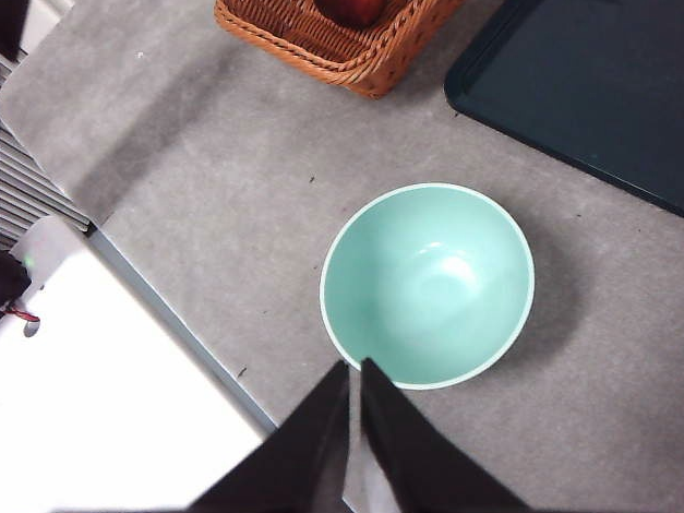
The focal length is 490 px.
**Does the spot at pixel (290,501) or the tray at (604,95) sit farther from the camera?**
tray at (604,95)

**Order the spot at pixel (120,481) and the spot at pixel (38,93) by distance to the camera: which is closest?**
spot at pixel (120,481)

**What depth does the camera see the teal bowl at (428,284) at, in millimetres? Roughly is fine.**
315

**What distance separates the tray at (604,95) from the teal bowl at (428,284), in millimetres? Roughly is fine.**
172

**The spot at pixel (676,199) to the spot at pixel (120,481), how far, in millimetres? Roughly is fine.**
408

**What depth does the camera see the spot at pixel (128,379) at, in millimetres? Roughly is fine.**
387

